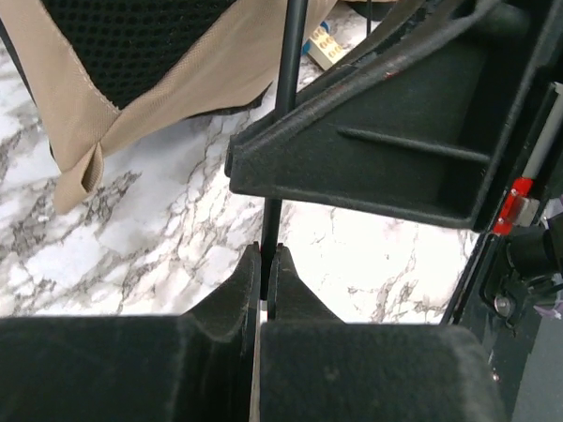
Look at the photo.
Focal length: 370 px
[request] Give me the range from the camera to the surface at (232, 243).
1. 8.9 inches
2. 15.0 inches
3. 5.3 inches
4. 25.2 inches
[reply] 2
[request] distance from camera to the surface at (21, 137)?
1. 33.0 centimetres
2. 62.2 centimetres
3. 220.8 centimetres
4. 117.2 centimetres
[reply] 1
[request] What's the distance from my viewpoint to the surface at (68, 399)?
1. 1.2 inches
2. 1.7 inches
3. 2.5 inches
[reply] 1
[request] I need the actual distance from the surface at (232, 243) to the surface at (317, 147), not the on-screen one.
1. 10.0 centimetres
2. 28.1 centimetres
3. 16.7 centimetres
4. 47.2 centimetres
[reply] 2
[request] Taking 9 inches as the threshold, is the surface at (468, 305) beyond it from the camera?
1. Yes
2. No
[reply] 1
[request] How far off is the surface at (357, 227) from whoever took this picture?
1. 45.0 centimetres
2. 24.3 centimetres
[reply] 1
